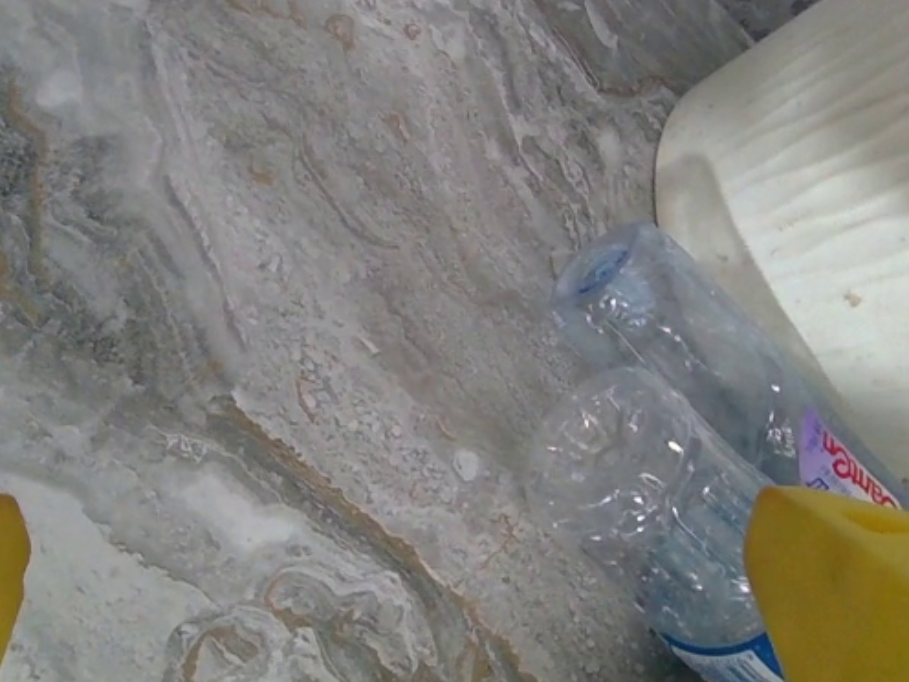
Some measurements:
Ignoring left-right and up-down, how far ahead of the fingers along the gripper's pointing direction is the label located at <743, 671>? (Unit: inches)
3.1 in from the fingertips.
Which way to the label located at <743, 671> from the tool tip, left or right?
Right, I think.
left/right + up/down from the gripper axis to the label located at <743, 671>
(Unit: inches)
Shift 4.5 in to the right and 5.5 in down.
